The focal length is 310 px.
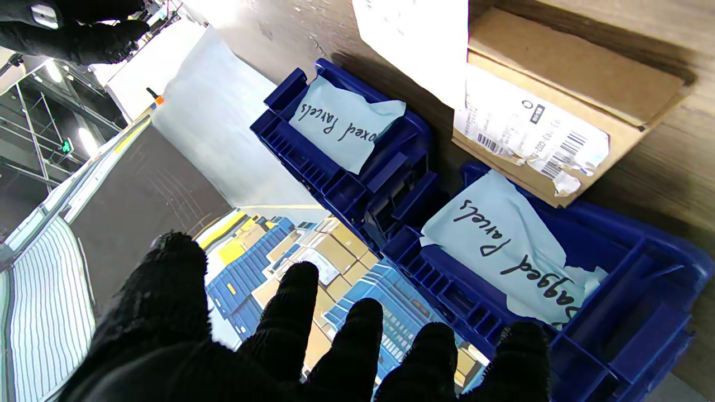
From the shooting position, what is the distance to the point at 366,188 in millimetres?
325

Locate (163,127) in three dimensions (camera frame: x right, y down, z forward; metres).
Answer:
(-0.559, -0.246, 0.951)

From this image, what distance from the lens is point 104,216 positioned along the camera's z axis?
2.847 feet

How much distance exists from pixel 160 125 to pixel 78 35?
797 mm

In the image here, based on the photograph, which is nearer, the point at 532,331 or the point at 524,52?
the point at 532,331

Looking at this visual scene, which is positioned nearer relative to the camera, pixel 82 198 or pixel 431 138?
pixel 431 138

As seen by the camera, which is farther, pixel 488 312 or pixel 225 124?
pixel 225 124

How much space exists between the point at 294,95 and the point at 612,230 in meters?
0.369

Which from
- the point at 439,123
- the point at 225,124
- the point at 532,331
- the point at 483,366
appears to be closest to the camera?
the point at 532,331

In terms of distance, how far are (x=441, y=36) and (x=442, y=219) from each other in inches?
6.42

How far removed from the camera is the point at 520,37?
169mm

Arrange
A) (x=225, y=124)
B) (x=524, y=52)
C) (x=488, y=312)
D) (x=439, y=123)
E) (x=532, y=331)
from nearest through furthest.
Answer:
(x=532, y=331)
(x=524, y=52)
(x=488, y=312)
(x=439, y=123)
(x=225, y=124)

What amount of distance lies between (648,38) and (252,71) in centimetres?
92.1

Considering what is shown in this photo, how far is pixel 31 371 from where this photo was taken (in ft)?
2.261

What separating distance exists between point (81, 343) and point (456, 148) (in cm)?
89.1

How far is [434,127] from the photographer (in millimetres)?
340

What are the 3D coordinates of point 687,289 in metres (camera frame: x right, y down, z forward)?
(0.226, 0.055, 0.195)

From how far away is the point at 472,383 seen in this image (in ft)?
1.460

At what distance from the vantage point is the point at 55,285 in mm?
796

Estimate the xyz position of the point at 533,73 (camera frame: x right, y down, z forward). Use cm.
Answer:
(10.0, -6.9, 15.8)

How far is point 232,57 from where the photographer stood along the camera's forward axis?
96.3 cm

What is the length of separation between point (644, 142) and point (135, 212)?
100.5 cm

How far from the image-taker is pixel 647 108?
136 millimetres
